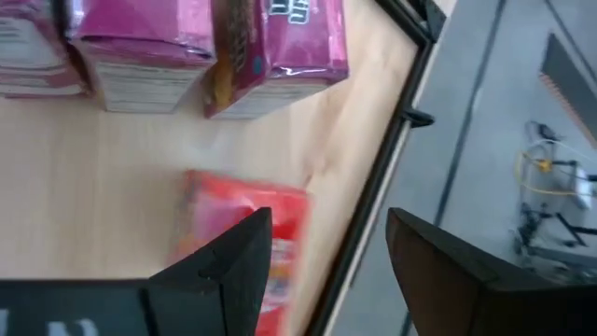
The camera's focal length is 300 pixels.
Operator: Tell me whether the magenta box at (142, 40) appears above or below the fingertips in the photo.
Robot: The magenta box at (142, 40) appears above the fingertips in the photo.
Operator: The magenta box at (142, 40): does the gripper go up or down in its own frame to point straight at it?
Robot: In the gripper's own frame, the vertical direction toward the magenta box at (142, 40) is up.
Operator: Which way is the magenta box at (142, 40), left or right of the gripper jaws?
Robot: Left, I think.
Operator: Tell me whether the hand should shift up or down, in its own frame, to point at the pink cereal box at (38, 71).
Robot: In the tool frame, pointing straight at the pink cereal box at (38, 71) requires the gripper to move up.
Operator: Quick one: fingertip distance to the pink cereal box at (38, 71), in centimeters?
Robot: Around 13.4 centimeters to the pink cereal box at (38, 71).
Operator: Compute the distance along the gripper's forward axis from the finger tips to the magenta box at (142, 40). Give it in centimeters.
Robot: Roughly 0.8 centimeters ahead of the tips.
